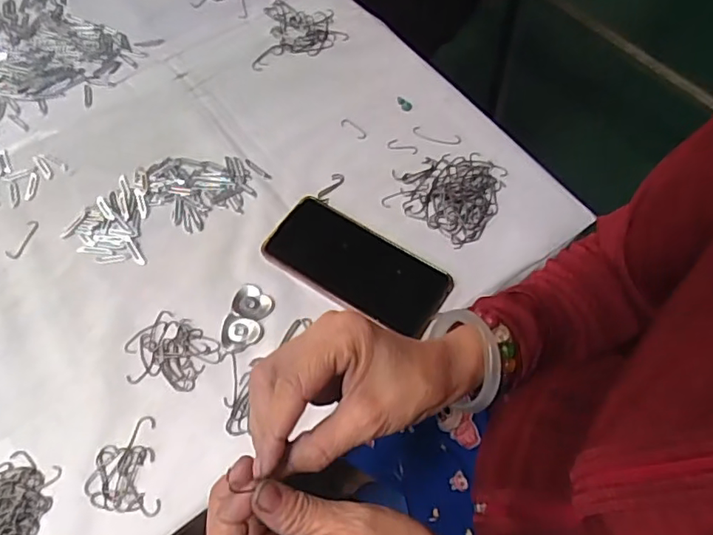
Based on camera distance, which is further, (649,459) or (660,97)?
(660,97)

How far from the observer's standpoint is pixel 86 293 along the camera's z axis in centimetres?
49.8

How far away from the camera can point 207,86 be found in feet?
2.021

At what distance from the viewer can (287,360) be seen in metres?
0.279

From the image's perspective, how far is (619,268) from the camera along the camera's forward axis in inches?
14.83

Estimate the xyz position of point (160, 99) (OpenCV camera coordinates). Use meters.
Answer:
(-0.215, -0.185, 0.603)

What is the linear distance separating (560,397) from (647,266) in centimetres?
13.5

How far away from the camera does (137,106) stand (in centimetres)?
59.6

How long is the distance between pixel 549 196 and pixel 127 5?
54.7cm

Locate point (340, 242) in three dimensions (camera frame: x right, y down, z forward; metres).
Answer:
(-0.015, -0.024, 0.518)

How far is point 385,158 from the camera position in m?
0.574

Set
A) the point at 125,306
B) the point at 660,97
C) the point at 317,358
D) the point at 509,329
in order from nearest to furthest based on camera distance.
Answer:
the point at 317,358 < the point at 509,329 < the point at 125,306 < the point at 660,97

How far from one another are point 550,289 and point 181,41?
0.520 m

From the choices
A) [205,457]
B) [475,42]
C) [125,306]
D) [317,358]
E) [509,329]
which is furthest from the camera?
[475,42]

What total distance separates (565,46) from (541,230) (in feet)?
3.642

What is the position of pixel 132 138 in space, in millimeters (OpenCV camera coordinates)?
(-236, -136, 579)

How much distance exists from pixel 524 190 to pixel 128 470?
0.440m

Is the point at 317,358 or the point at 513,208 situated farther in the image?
the point at 513,208

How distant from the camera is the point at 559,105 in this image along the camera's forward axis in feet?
5.198

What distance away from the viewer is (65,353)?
0.472 meters

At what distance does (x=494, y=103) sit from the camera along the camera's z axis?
151.2cm

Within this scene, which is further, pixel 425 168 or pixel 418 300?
pixel 425 168

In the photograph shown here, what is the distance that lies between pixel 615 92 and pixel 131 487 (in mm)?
1628
